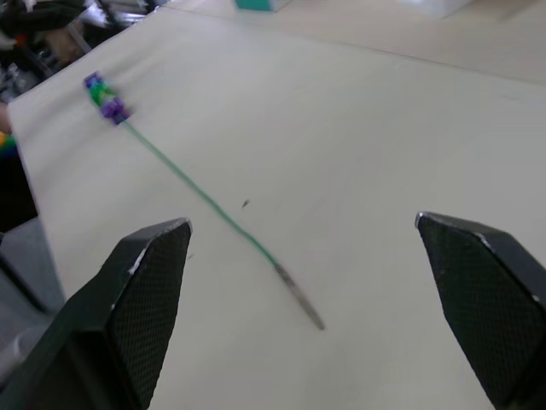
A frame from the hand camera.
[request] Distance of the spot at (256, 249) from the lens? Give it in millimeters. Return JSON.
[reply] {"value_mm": 253}
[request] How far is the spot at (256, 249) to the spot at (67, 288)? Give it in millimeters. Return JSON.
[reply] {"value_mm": 196}
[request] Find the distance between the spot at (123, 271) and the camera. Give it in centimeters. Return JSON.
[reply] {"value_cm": 7}
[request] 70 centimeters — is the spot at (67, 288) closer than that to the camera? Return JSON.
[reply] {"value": true}
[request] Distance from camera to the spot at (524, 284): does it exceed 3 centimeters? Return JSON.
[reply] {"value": true}
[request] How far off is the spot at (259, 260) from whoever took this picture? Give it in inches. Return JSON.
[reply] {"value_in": 10}
